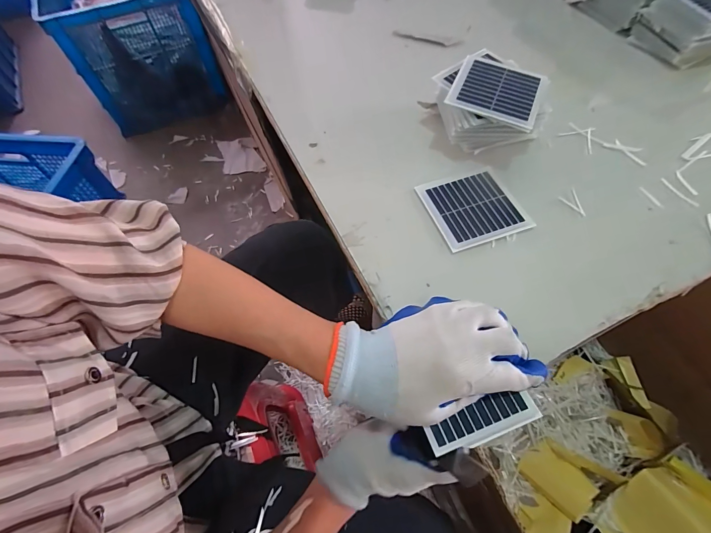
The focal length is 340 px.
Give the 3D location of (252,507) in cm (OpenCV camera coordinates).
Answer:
(-12.1, 28.2, 39.4)

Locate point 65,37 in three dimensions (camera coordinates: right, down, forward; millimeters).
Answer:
(-1087, -860, 1262)

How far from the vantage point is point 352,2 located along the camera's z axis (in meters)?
0.716

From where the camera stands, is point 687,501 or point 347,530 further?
point 687,501

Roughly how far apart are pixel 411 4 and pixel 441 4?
0.241 feet

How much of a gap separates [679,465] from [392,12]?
1105mm

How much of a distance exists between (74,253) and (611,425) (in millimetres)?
939

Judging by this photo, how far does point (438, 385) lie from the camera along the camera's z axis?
22.9cm

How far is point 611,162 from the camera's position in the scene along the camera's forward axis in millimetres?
401

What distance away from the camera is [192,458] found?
1.180 feet

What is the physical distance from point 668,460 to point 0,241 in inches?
38.51

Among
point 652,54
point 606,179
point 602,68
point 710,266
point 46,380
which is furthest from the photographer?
point 602,68

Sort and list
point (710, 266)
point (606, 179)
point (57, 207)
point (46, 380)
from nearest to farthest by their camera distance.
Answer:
point (46, 380) < point (57, 207) < point (710, 266) < point (606, 179)

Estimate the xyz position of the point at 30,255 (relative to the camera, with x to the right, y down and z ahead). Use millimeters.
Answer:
(-182, -6, 189)

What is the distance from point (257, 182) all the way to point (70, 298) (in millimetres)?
1311

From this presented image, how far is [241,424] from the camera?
51.8cm

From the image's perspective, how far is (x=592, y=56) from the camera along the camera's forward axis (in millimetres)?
576

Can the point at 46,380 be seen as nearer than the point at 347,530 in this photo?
Yes

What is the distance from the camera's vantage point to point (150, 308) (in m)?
0.261

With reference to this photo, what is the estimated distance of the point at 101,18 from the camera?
1.272m

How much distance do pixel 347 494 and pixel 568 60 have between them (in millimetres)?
760

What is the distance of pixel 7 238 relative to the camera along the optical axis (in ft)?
0.595

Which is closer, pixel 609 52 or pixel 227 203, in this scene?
pixel 609 52
